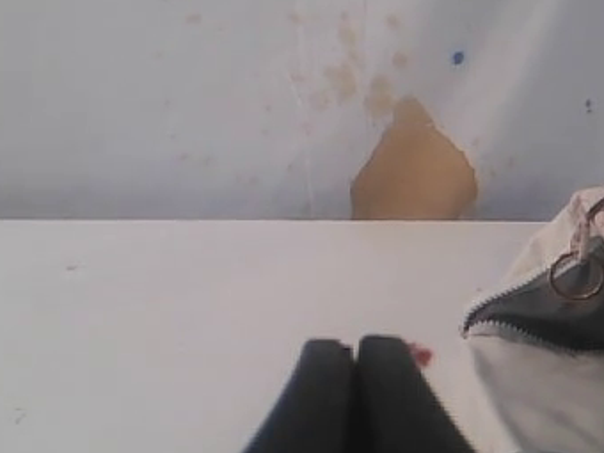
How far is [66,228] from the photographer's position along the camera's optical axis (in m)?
0.797

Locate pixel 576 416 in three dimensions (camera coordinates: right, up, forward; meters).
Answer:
(0.143, -0.098, 0.460)

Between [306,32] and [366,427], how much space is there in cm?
68.5

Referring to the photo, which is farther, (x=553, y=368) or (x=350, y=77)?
(x=350, y=77)

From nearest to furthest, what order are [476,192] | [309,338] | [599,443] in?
1. [599,443]
2. [309,338]
3. [476,192]

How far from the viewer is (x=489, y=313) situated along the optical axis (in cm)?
53.4

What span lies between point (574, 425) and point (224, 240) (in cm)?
37.9

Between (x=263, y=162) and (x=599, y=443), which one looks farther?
(x=263, y=162)

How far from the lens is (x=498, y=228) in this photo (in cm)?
76.0

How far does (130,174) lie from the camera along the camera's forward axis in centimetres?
82.8

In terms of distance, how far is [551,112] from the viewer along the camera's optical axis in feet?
2.499

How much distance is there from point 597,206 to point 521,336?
0.107 meters

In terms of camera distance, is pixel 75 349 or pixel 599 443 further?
pixel 75 349

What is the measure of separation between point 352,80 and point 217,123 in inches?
5.13

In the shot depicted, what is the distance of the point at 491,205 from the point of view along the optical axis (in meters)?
0.805

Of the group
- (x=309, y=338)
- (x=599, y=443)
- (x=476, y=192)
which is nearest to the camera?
(x=599, y=443)

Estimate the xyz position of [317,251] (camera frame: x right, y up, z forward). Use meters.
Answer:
(0.013, -0.020, 0.727)

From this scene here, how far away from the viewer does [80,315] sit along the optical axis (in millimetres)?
645

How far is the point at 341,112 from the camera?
780 mm

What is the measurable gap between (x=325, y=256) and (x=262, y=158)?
0.447 ft

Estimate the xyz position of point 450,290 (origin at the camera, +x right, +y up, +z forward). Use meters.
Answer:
(0.111, -0.048, 0.654)

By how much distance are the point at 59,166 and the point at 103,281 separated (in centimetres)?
18.7

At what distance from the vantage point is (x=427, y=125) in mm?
778
